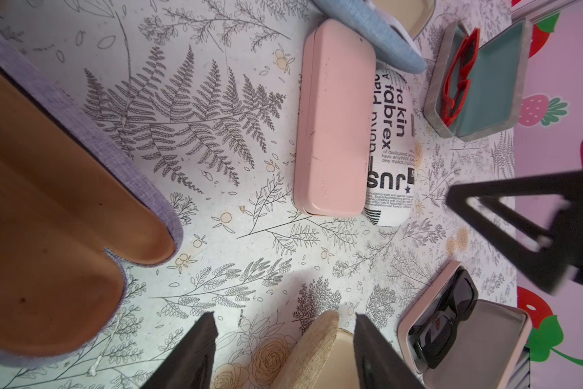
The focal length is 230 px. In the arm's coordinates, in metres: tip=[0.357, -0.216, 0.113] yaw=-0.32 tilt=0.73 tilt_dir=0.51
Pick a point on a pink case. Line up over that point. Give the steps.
Pink case: pixel (338, 71)
Going straight down, the gripper lands at: (225, 264)
Gap right in the picture ≈ 0.088 m
Gap up in the picture ≈ 0.157 m
Picture right, in the arm's axes = (cos(yaw), sin(yaw)) = (cos(-0.32), sin(-0.32)) = (0.949, -0.315)
Picture up, in the arm's axes = (-sin(yaw), cos(yaw)) = (0.315, 0.949)
Move = gap right × picture right + gap up × picture up = 0.088 × (0.949, -0.315) + 0.157 × (0.315, 0.949) = (0.133, 0.121) m
Target = tip + move = (0.357, -0.216) + (0.133, 0.121) = (0.490, -0.095) m
Length of the move = √(0.133² + 0.121²) = 0.180 m
Lined up already (within 0.02 m)? 0.180 ≥ 0.02, so no
